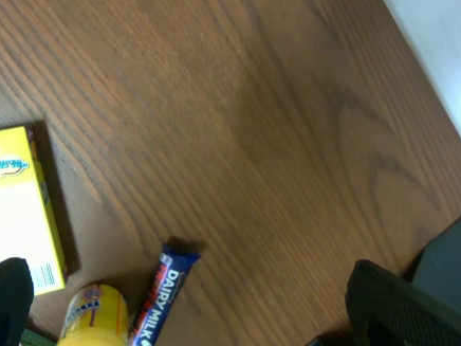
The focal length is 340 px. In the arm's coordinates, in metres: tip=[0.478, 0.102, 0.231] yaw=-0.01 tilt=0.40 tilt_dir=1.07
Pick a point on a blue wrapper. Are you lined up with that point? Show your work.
Blue wrapper: at (176, 266)
Where the gripper would land: (136, 163)
Offset right in the picture ≈ 0.036 m
Offset up in the picture ≈ -0.097 m
Picture right, in the arm's axes = (cos(yaw), sin(yaw)) = (cos(-0.01), sin(-0.01)) = (1.000, -0.010)
Picture up, in the arm's axes = (-sin(yaw), cos(yaw)) = (0.010, 1.000)
Move = offset right * picture right + offset up * picture up = 0.036 * (1.000, -0.010) + (-0.097) * (0.010, 1.000) = (0.035, -0.097) m
Goal = tip + move = (0.478, 0.102) + (0.035, -0.097) = (0.513, 0.005) m
Length of the move = sqrt(0.035^2 + (-0.097)^2) = 0.103 m
Lined up (within 0.02 m)? 0.103 >= 0.02, so no
